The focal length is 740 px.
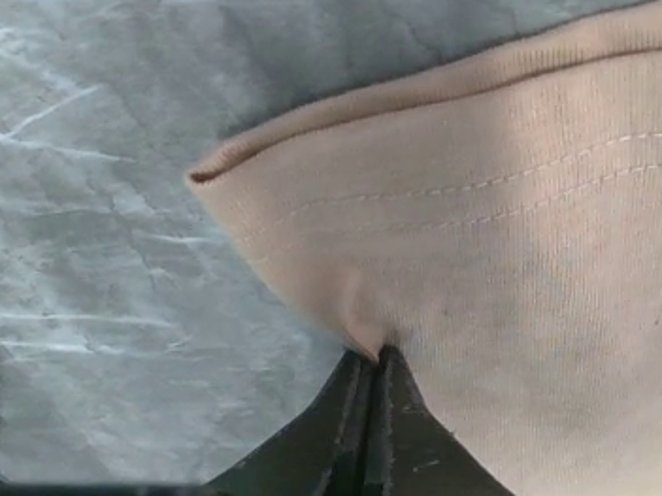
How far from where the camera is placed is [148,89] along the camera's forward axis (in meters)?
0.113

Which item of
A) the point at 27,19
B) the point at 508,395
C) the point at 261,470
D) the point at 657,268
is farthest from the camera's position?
the point at 508,395

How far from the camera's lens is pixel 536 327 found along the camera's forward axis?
0.140 m

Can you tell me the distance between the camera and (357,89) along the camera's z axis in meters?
0.111

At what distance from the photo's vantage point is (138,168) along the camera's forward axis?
12.2 centimetres

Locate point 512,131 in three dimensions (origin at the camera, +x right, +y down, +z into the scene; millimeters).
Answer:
(28, -18, 112)

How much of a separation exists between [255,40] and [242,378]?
2.93 inches

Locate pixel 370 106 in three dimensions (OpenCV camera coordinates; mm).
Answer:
(6, -21, 111)

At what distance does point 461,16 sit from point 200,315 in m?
0.074

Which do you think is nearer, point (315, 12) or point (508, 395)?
point (315, 12)

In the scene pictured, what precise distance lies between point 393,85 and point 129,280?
2.43 inches

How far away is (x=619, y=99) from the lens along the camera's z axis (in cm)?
10.7

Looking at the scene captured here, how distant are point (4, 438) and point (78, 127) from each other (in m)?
0.089

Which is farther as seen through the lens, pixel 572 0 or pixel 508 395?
pixel 508 395

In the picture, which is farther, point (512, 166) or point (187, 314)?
point (187, 314)

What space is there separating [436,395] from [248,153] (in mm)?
69

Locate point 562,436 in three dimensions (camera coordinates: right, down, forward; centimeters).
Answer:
(5.3, 4.3, 16.3)

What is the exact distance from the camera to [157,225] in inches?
5.10

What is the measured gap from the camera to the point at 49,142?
120 millimetres

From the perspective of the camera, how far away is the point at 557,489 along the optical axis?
0.177 metres

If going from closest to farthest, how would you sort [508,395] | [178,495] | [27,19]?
[178,495]
[27,19]
[508,395]

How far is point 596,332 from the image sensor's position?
0.140 m

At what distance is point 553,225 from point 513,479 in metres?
0.080
